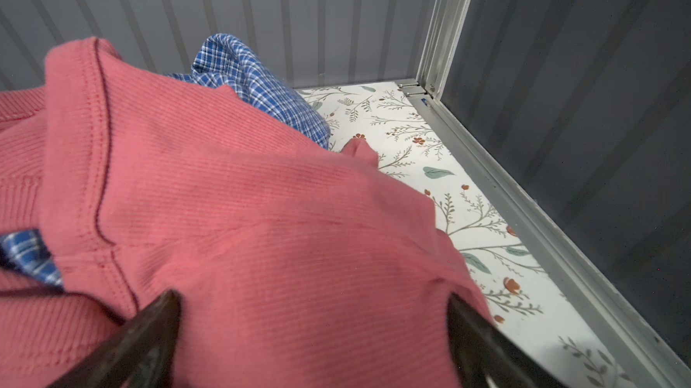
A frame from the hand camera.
### I need the offset from my fingertips to the blue checked shirt near [254, 82] along my own left/right, up/down and forward/back axes.
Left: 2.8 centimeters, up: 6.0 centimeters, forward: 7.8 centimeters

### Is the cloth near [52, 166] positioned less than 4 centimeters from the arm's fingertips? Yes or no?
No

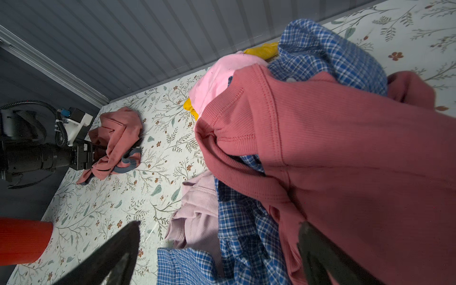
### I need the offset from my fingertips to the cloth near [357, 153] along my own left/right, up/down and forward/back axes.
Right: 9.2 centimeters, up: 3.2 centimeters, forward: 2.8 centimeters

### Is the blue checked shirt near [314, 50] positioned less than 43 centimeters from the arm's fingertips? Yes or no?
Yes

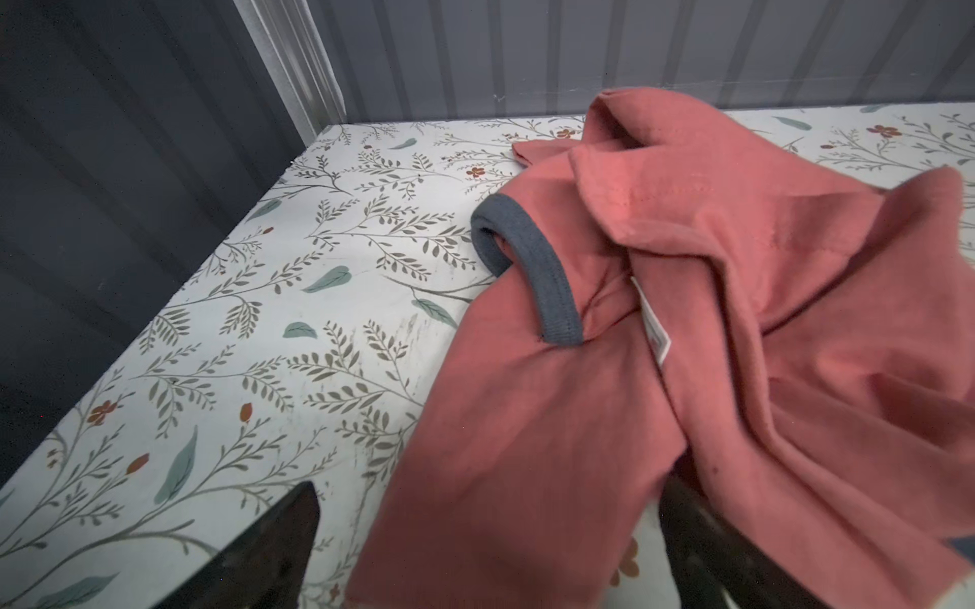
### I need the offset from my fingertips to the salmon-coral soft garment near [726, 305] along my own left/right, up/down and forward/back axes.
Right: 7.3 centimeters, up: 4.1 centimeters, forward: 3.0 centimeters

